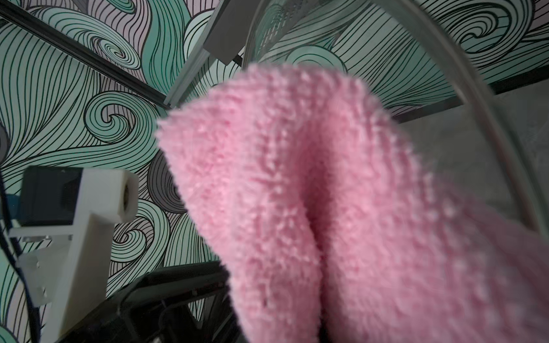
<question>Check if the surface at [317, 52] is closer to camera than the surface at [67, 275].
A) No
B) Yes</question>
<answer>A)</answer>
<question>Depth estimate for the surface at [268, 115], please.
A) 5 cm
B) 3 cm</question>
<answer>A)</answer>
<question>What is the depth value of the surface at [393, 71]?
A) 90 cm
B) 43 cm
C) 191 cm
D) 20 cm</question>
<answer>B)</answer>
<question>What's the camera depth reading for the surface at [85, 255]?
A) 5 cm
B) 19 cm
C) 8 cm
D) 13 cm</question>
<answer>D)</answer>
